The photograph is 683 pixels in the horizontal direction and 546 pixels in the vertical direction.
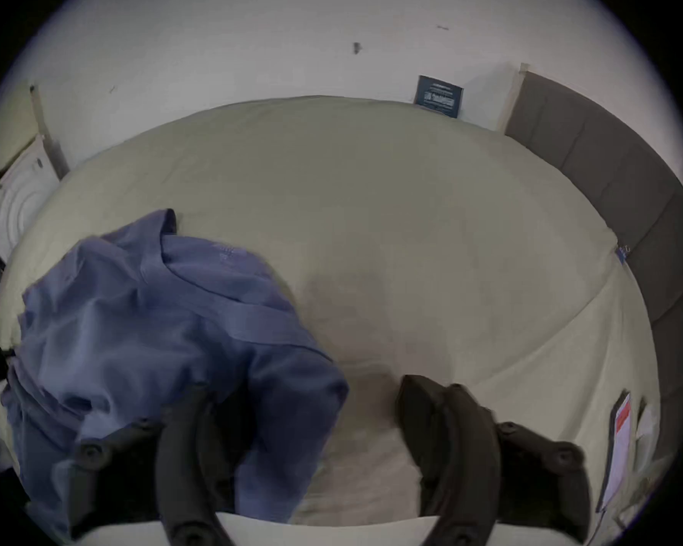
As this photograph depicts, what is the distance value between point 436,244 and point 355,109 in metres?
0.451

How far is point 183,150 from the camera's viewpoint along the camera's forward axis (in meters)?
0.285

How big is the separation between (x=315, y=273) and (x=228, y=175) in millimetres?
179

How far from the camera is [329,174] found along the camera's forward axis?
0.728ft

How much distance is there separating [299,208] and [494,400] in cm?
21.2

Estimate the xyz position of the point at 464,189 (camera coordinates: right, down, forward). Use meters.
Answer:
(0.154, -0.106, 0.234)

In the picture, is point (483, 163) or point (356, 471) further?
point (483, 163)

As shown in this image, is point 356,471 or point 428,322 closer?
point 356,471

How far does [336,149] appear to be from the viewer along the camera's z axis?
266mm

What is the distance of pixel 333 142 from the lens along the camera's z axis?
280mm

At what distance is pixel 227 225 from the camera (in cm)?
16.9

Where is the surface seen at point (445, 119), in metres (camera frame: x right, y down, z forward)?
(0.305, -0.447, 0.485)

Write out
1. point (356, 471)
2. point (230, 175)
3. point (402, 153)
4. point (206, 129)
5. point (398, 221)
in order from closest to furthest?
point (356, 471) → point (398, 221) → point (230, 175) → point (402, 153) → point (206, 129)

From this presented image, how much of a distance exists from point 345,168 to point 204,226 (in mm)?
163

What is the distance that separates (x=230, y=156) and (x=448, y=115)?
0.788 metres

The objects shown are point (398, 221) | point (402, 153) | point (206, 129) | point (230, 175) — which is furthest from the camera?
point (206, 129)

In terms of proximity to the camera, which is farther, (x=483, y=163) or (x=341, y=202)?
(x=483, y=163)

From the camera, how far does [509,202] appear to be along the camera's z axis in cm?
23.3

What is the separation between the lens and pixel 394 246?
16.7cm

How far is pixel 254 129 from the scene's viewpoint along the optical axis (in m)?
0.320

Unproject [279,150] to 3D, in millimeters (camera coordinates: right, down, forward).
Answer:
(-83, -169, 260)

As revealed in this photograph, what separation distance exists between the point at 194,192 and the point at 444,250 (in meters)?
0.264

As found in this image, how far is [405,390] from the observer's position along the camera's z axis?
97 millimetres
